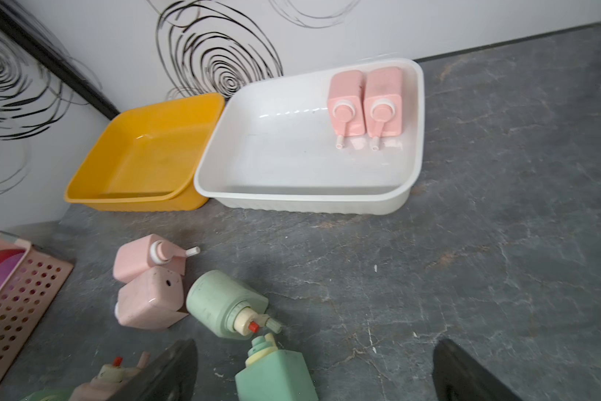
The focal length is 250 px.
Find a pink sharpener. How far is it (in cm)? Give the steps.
Position in the image: (346, 82)
Edges: (328, 110), (362, 109)
Size in the image = √((362 - 328)² + (110 - 109)²) = 34 px
True size ≈ 5.2 cm
Distance from the camera = focal length · true size / size in the image = 250 · 5.2 / 34 = 38.2 cm
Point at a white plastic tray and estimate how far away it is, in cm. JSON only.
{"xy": [273, 163], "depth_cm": 46.6}
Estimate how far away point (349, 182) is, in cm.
39.5
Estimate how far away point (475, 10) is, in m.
0.43
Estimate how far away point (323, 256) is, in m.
0.35
